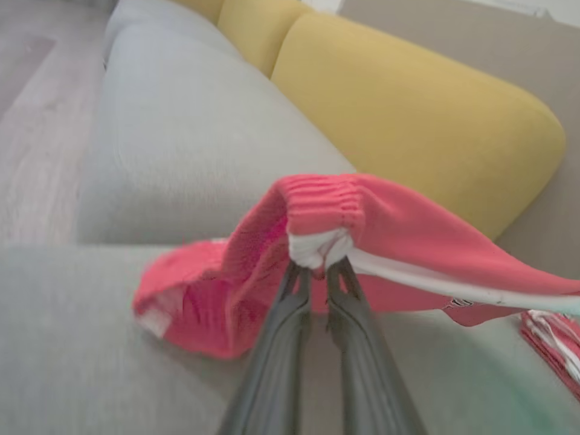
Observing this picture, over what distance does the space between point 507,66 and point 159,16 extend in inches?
58.29

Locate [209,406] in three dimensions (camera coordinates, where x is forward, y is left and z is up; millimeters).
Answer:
(165, 46, -107)

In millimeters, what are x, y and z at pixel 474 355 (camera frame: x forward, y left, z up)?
(282, -192, -144)

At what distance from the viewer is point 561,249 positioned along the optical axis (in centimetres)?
65.1

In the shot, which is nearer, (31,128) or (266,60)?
(31,128)

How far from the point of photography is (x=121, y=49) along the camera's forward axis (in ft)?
2.99

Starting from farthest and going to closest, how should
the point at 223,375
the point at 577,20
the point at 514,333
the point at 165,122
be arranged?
the point at 577,20 → the point at 165,122 → the point at 514,333 → the point at 223,375

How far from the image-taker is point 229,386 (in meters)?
0.18

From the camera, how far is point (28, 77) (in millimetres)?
1239

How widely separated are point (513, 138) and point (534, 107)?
78 mm

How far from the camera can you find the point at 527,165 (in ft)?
1.87

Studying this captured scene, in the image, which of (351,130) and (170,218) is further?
(351,130)

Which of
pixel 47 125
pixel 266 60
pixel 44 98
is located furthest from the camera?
pixel 266 60

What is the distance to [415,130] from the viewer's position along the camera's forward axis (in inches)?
27.13

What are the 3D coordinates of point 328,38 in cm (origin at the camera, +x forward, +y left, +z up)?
(106.1, -14.0, 63.9)

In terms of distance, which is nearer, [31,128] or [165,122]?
[165,122]

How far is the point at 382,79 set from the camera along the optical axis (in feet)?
2.65

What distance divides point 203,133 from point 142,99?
0.517 ft

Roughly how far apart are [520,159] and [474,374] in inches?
19.31

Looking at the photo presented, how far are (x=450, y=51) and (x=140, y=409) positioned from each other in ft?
4.00

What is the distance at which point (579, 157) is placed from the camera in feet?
2.09

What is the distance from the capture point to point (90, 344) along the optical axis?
0.570 feet

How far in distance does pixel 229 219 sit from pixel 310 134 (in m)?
0.44
